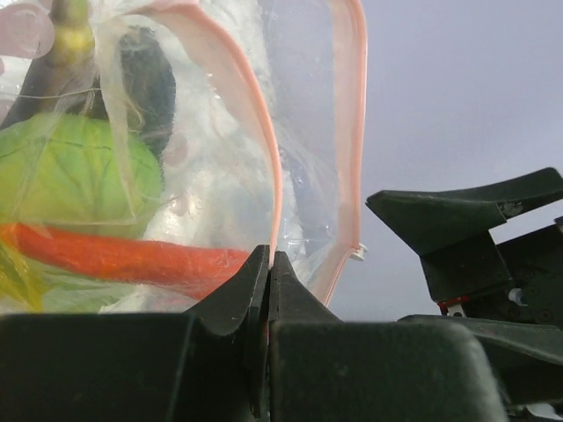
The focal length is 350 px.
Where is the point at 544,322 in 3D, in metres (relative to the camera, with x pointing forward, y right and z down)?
(0.193, 0.148, 0.061)

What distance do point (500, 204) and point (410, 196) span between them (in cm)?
5.7

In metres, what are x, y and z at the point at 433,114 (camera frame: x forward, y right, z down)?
(0.625, 0.273, -0.183)

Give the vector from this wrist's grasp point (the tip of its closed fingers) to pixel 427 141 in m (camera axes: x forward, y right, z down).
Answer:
(0.487, 0.274, -0.155)

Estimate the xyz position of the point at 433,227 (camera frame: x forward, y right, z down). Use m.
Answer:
(0.226, 0.098, 0.008)

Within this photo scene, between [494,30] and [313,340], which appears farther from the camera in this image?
[494,30]

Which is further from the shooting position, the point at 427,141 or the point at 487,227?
the point at 427,141

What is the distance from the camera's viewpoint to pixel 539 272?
8.17 inches

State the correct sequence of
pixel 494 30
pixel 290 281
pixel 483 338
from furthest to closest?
1. pixel 494 30
2. pixel 483 338
3. pixel 290 281

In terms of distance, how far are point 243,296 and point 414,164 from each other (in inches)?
24.68

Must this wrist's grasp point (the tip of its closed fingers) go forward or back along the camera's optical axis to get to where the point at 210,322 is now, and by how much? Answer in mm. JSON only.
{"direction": "back", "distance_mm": 77}

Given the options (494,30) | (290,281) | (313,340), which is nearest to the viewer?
(313,340)

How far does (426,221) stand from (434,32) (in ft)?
1.708

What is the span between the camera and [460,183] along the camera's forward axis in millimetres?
638

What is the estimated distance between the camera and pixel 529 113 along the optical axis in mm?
587

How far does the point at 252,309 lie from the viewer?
0.270 feet

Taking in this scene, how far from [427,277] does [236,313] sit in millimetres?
201

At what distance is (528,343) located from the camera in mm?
150

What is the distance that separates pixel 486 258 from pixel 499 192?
43mm

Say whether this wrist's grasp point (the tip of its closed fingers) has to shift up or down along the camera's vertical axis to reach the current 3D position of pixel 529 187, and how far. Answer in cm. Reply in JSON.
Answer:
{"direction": "up", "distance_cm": 3.6}

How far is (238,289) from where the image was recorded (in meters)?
0.095

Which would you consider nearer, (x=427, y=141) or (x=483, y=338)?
(x=483, y=338)

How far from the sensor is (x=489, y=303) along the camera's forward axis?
21.6 centimetres

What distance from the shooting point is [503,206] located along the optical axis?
0.212 meters

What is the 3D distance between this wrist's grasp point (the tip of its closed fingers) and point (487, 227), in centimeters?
16.0

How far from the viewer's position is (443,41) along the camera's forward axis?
59.4 cm

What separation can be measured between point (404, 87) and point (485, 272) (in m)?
0.498
